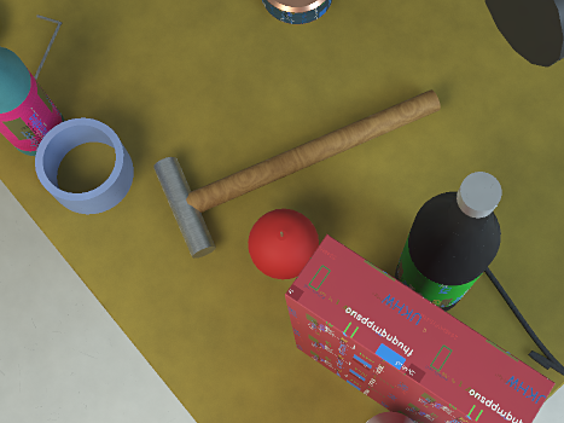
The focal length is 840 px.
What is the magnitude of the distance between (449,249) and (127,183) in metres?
0.40

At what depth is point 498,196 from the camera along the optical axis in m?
0.59

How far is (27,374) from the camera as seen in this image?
4.990 feet

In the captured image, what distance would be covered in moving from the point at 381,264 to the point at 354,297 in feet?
1.00

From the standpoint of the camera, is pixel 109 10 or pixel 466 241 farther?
pixel 109 10

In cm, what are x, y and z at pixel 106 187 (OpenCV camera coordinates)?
(-18.1, -2.4, 88.0)

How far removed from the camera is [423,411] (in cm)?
68.5

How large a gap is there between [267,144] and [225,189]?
0.08m

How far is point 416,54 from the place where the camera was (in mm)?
961

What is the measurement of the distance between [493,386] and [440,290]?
19.0cm

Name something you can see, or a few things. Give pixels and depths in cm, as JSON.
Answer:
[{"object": "hammer", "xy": [275, 168], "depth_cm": 90.3}, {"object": "bottle", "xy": [452, 241], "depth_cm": 66.3}]

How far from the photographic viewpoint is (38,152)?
89.5 cm

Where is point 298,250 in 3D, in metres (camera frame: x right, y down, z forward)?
(0.017, 0.039, 0.836)

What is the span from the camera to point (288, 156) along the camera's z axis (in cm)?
90.5

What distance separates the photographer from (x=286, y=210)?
85.6 centimetres

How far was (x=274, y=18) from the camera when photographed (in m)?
0.98
